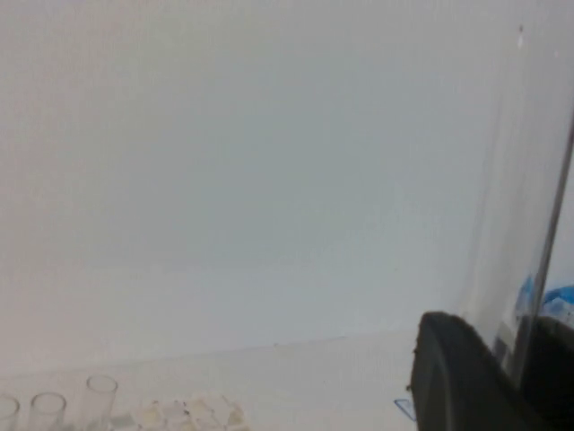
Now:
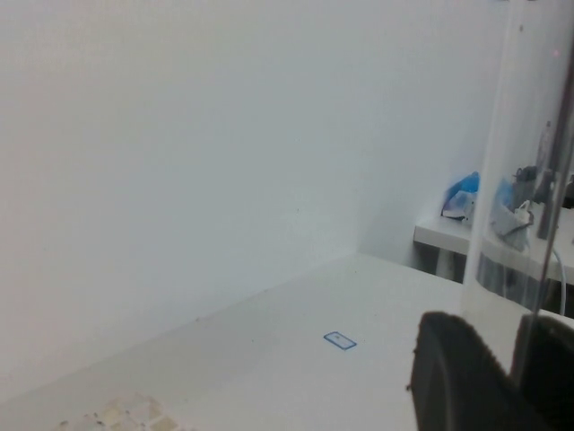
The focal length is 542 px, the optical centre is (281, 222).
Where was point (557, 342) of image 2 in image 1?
on the gripper
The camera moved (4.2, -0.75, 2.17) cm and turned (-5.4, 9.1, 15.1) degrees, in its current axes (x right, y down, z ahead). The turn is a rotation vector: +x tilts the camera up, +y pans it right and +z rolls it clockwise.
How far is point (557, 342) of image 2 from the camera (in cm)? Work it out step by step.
Match in image 1: it moves with the camera, so can't triangulate
Depth: about 9.8 cm
